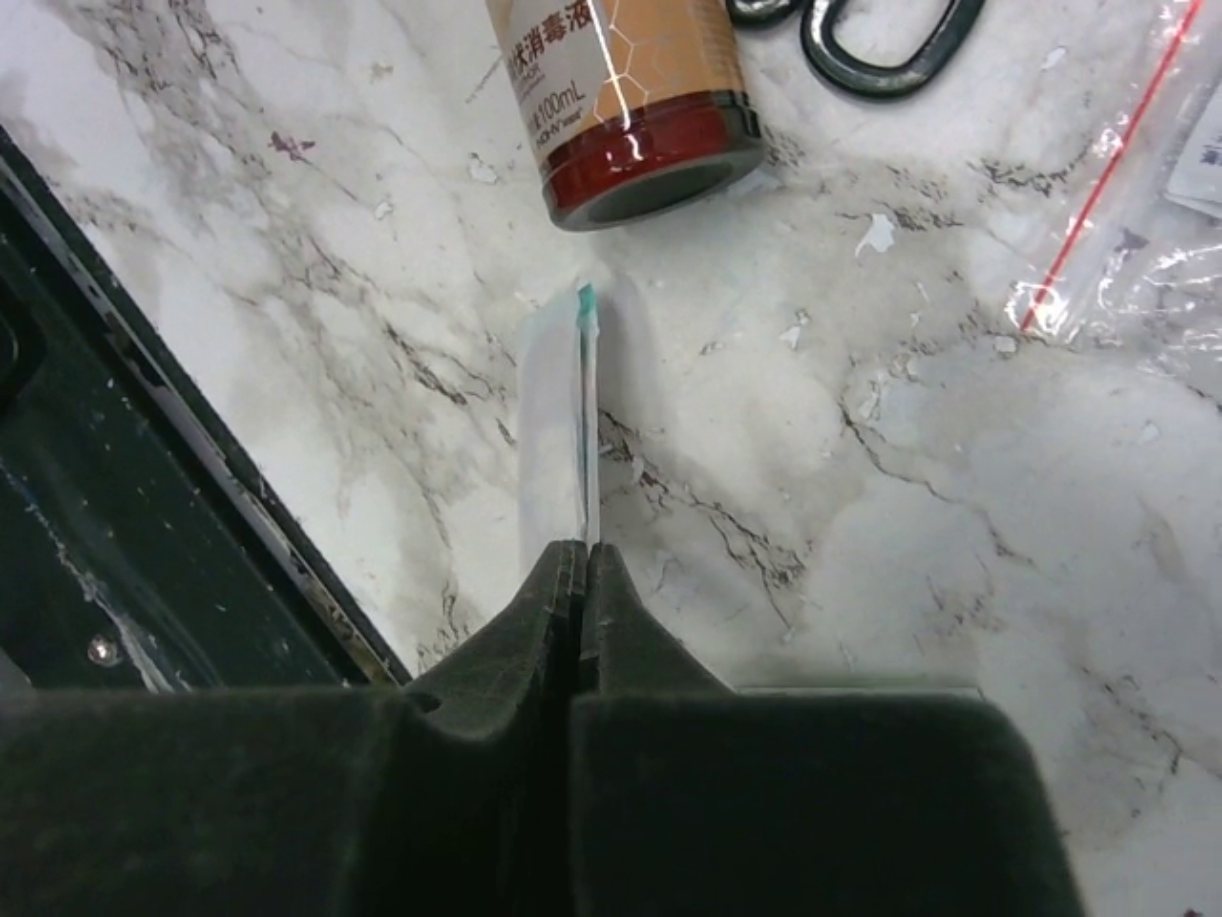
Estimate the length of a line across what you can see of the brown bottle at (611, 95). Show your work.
True size ≈ 4.0 cm
Edge pixels: (523, 121), (736, 59)
Apparent size = √((736 - 523)² + (121 - 59)²) = 222 px
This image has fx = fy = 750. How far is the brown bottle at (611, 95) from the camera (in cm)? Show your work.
Depth = focal length × true size / apparent size = 750 × 4.0 / 222 = 13.5 cm
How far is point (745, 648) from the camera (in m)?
0.190
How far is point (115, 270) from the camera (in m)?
0.230
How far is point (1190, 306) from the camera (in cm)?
14.4
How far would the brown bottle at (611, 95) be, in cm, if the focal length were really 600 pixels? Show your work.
Depth = focal length × true size / apparent size = 600 × 4.0 / 222 = 10.8 cm
